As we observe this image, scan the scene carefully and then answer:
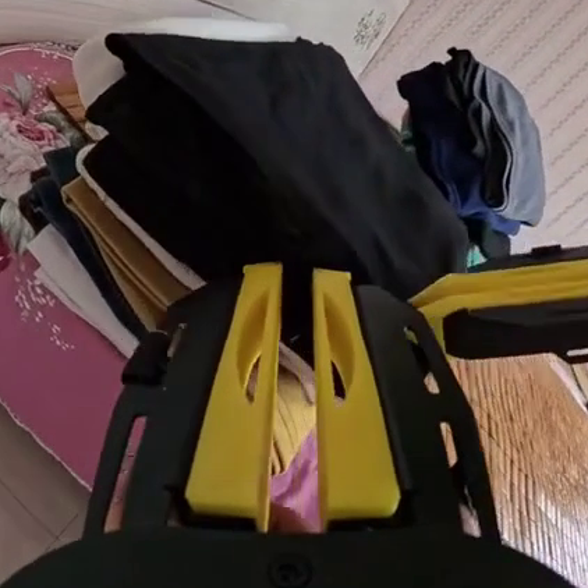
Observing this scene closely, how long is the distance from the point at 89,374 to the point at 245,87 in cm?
29.3

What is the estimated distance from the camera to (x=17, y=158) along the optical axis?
31.8 centimetres

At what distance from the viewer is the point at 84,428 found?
1.289 ft

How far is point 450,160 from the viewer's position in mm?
496

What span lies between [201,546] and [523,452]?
0.85 m

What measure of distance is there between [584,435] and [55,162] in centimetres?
149.7

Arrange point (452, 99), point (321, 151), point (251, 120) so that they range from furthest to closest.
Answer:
point (452, 99) → point (321, 151) → point (251, 120)

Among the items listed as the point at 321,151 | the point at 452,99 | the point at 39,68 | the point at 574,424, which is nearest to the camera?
the point at 321,151

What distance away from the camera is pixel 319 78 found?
0.33 m

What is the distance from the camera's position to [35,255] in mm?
301

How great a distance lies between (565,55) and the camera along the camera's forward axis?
1.62 metres

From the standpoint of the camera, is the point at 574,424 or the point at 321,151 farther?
the point at 574,424

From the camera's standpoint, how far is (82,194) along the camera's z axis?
0.26m

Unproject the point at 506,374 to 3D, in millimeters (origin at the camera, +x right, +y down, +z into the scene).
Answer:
(511, 201, 858)

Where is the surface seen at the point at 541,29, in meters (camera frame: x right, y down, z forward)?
(1.390, -1.457, 1.608)

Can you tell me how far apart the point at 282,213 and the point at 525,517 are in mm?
696

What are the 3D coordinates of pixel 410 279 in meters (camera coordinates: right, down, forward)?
(0.089, -0.011, 0.292)

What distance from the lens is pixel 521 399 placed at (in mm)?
836

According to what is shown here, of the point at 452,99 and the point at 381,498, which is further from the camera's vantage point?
the point at 452,99

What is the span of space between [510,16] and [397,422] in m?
2.51

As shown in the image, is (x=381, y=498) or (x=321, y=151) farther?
(x=321, y=151)

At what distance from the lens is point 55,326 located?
1.105 feet

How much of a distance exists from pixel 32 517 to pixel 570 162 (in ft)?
8.93
